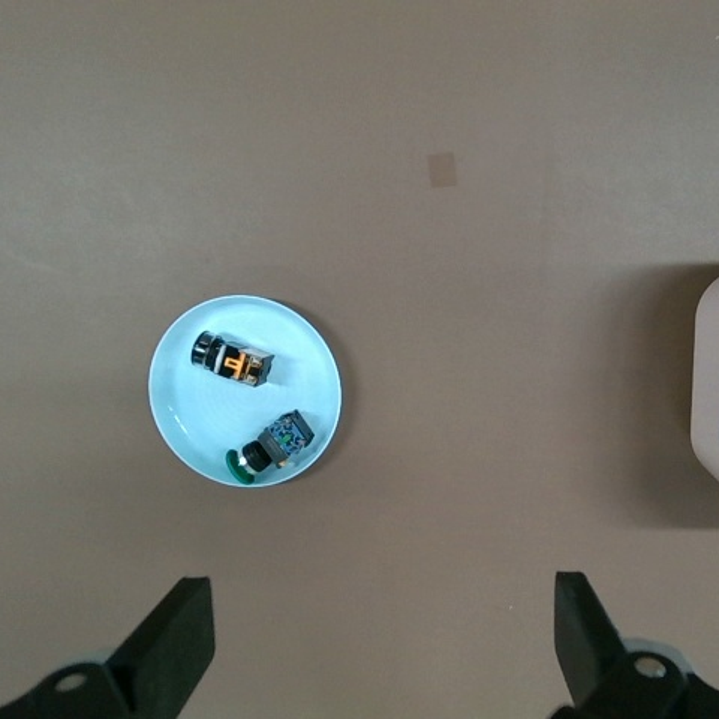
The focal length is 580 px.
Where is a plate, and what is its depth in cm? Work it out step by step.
Pixel: (180, 412)
Opposite edges: (174, 320), (315, 461)
Span in pixels = √((315 − 174)² + (461 − 320)²) = 199 px
True span ≈ 18.8 cm
Depth = focal length × true span / span in pixels = 580 × 18.8 / 199 = 54.8 cm
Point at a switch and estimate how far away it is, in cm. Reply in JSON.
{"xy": [234, 360], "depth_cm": 52.7}
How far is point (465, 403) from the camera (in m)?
0.562
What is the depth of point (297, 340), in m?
0.556
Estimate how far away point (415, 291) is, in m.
0.549
